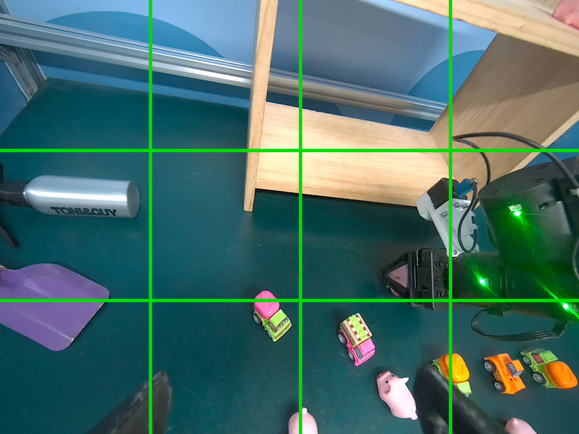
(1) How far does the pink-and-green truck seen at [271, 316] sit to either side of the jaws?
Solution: Left: 18 mm
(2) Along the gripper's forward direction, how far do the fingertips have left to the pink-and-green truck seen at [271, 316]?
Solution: 153 mm
